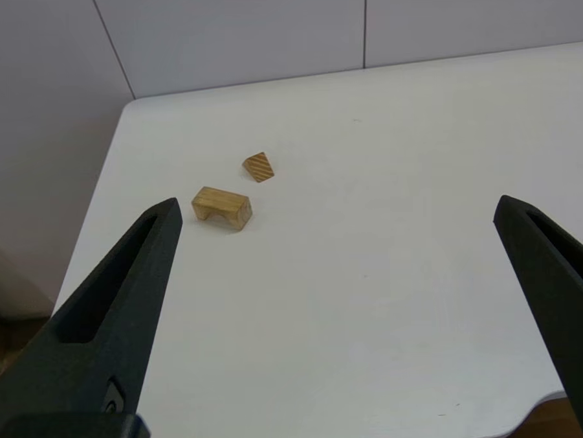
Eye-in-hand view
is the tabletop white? yes, it's white
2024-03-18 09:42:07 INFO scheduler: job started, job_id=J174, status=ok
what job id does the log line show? the job id is J174.
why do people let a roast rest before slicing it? resting helps the meat hold onto its juices when you cut it.
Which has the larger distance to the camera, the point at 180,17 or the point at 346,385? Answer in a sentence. The point at 180,17 is the farther one.
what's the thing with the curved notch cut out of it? it's a wooden arch-shaped block.
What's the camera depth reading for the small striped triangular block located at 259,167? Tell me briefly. Depth: 21.3 in.
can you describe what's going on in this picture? a couple of wooden pieces are sitting on a mostly empty pale table, with grey panels behind it. two dark gripper fingers poke in from the left and right sides.
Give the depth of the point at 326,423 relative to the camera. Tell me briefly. Around 13.0 in.
